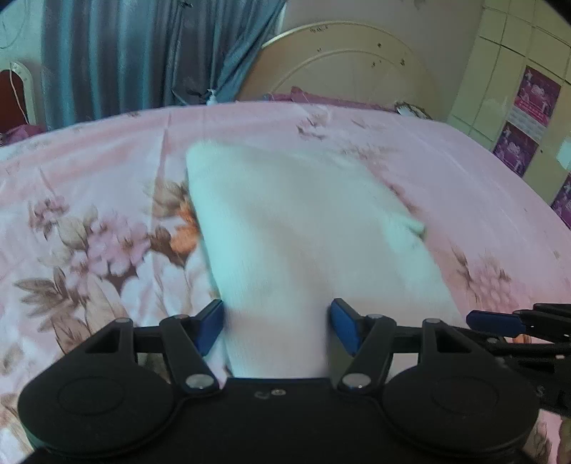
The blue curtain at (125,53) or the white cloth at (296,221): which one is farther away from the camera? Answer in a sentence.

For the blue curtain at (125,53) versus the white cloth at (296,221), the deeper object is the blue curtain.

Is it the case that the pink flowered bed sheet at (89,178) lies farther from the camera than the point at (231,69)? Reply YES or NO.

NO

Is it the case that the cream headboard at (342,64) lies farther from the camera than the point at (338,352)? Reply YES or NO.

YES

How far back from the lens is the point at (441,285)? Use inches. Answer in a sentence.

The camera sees the point at (441,285) at a depth of 7.1 in.

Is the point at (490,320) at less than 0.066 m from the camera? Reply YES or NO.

NO

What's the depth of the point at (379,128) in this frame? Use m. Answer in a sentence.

In camera coordinates, the point at (379,128) has a depth of 0.497 m.

